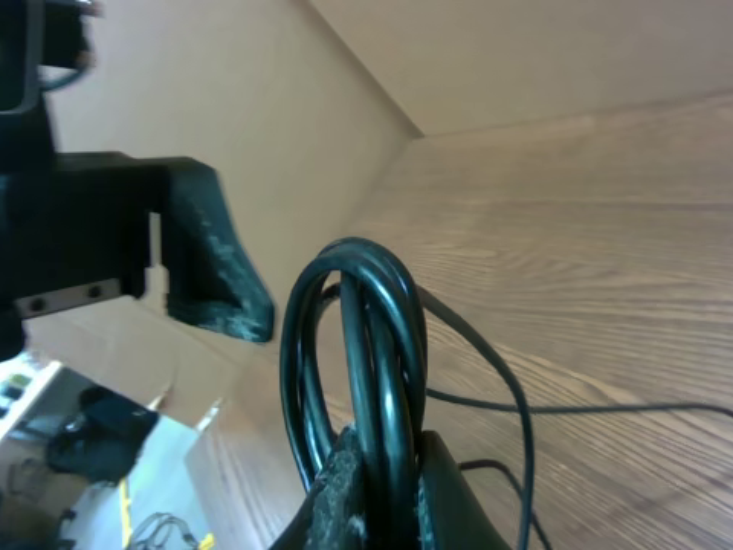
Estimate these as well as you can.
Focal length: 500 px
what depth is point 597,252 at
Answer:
Around 53.3 centimeters.
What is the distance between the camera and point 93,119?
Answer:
Around 85.5 centimeters.
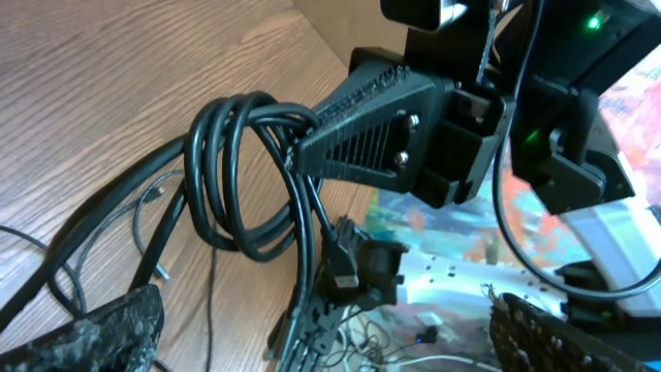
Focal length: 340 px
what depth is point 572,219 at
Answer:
Around 28.0 centimeters.
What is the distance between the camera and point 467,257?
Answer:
Around 125.7 centimeters.
